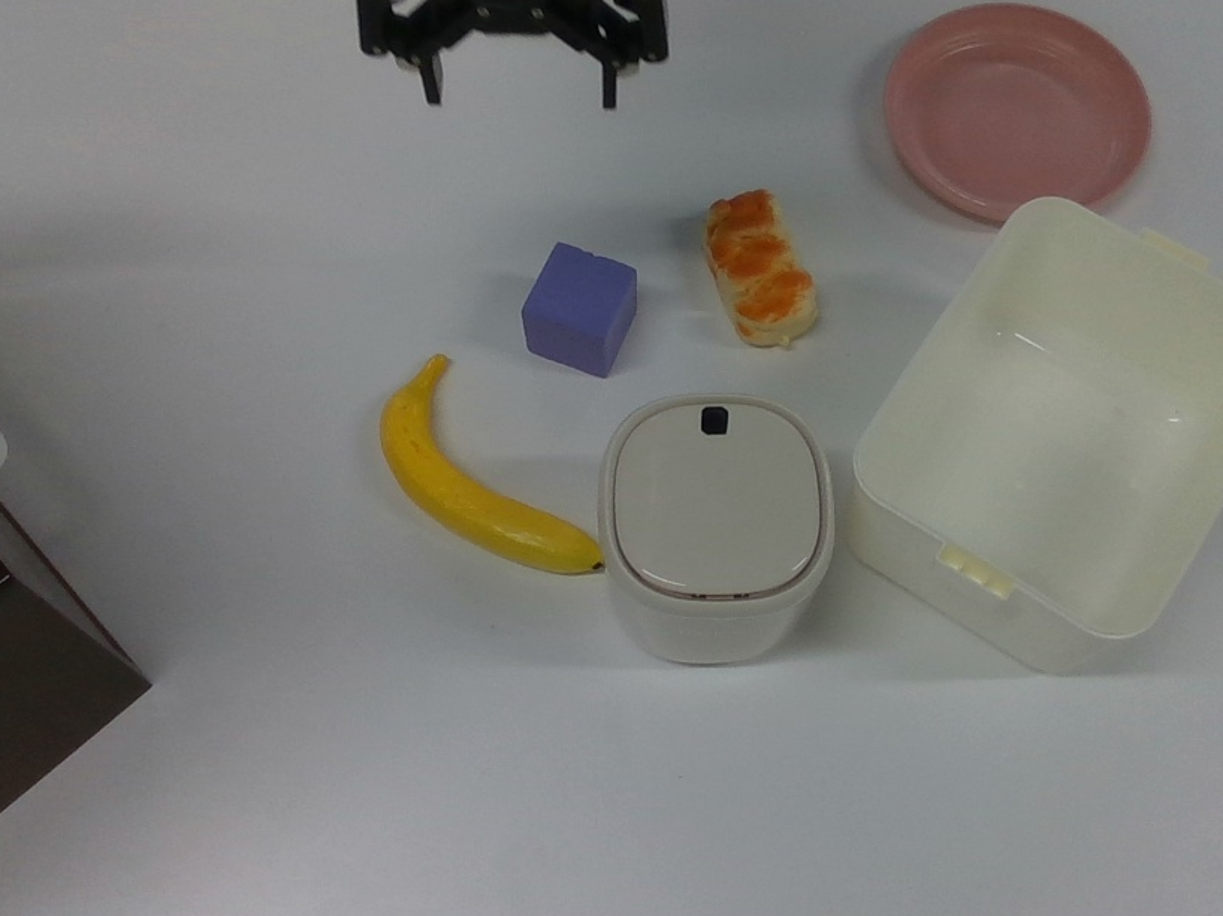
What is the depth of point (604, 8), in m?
0.665
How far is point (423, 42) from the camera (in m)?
0.658
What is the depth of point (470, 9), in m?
0.623
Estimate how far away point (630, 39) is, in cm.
66.8
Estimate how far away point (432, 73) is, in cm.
68.7
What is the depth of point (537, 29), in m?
0.650
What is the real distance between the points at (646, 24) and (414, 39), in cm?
11.6
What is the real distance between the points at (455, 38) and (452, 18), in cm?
1.4
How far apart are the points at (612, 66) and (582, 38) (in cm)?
3.1
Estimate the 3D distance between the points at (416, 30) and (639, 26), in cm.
11.4
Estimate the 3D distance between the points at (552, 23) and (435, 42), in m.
0.061
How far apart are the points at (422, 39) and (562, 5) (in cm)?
7.5
